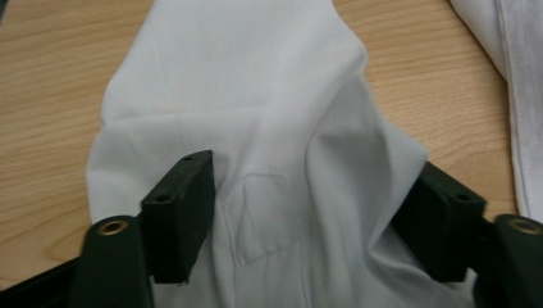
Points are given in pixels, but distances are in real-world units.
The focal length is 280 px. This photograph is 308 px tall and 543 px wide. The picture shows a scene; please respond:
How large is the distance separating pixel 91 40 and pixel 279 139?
0.395 feet

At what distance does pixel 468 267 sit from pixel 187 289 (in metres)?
0.08

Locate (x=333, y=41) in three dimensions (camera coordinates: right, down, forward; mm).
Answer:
(30, -54, 133)

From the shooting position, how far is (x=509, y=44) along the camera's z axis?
0.405 ft

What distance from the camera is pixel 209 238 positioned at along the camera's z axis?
0.09m

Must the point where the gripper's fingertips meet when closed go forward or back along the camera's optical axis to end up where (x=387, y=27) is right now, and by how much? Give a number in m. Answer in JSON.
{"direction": "forward", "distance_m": 0.035}

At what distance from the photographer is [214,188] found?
9.6 cm

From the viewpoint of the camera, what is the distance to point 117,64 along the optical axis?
139 millimetres

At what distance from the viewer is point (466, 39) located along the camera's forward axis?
144mm

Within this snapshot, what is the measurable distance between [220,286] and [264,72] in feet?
0.28

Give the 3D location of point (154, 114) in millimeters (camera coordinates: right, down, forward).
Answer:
(-46, -16, 110)

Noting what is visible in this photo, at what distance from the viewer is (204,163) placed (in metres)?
0.09

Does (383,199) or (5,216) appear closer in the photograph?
(383,199)

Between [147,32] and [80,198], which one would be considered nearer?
[80,198]

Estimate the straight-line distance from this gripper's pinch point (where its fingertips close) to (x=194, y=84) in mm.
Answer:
58

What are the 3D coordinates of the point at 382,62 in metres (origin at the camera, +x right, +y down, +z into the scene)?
(0.055, -0.046, 0.138)

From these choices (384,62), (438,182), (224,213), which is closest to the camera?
(438,182)

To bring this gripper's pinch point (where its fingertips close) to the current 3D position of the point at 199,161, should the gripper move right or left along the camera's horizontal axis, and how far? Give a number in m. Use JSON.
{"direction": "left", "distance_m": 0.033}

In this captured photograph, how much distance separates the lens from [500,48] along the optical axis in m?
0.13

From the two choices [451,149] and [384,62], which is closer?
[451,149]

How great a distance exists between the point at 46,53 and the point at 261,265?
5.99 inches

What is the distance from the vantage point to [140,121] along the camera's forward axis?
10.5 cm

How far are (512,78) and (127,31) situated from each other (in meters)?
0.19

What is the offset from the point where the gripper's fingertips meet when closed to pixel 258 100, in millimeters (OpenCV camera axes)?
(-15, -29, 1)

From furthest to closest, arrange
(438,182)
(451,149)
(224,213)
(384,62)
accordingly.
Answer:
(384,62) → (451,149) → (224,213) → (438,182)

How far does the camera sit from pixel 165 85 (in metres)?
0.12

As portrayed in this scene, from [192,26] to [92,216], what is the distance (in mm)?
95
